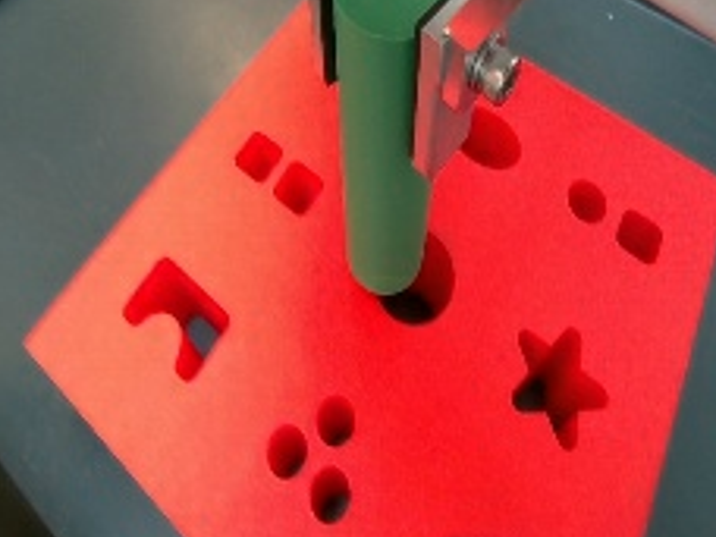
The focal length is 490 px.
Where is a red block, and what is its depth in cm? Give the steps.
Location: (510, 412)
Endpoints: (91, 259), (676, 405)
Size in pixels = √((676 − 91)² + (405 − 259)²) = 603 px
Real size ≈ 24.7 cm
Depth = focal length × real size ÷ size in pixels = 490 × 24.7 ÷ 603 = 20.1 cm
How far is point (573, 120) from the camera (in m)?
0.246
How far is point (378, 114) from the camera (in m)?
0.133
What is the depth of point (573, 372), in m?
0.202
